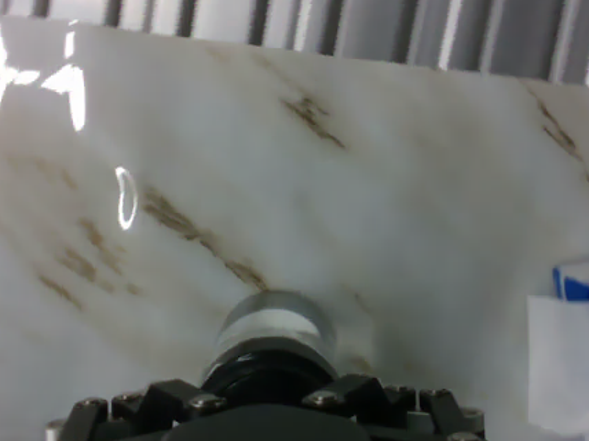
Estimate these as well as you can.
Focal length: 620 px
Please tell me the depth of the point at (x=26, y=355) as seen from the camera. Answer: Roughly 14.2 inches.
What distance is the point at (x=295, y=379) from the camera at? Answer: Roughly 9.4 inches.
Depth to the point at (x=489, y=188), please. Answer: Roughly 13.9 inches.
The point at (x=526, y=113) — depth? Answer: Roughly 13.8 inches.
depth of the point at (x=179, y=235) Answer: Roughly 14.0 inches.
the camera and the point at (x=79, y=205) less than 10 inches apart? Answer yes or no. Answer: No.
